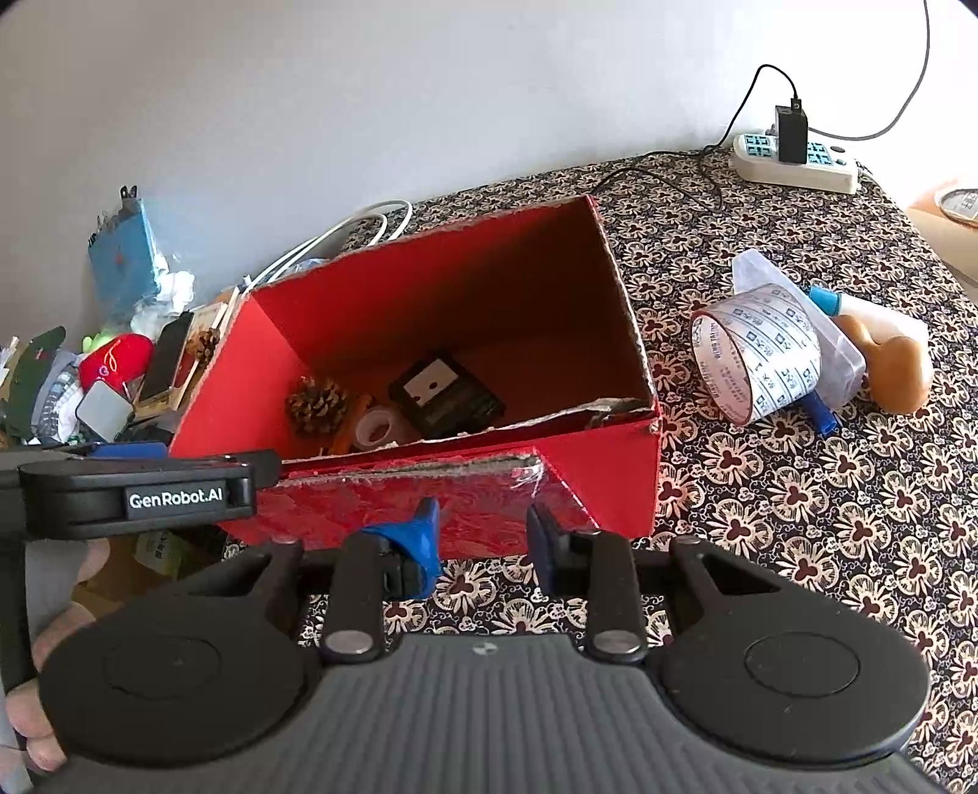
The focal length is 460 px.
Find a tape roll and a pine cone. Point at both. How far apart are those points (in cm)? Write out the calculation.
Tape roll: at (755, 342), depth ≈ 23.5 cm
Pine cone: at (317, 406), depth ≈ 37.0 cm
Offset across the image ≈ 30.5 cm
Depth offset = 37.0 - 23.5 = 13.5 cm
Distance = sqrt(offset across the image^2 + depth offset^2) = sqrt(30.5^2 + 13.5^2) = 33.4 cm
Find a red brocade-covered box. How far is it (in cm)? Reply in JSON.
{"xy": [521, 293], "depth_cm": 35.2}
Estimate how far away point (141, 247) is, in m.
0.622
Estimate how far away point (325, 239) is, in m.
0.693
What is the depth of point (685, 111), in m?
0.496
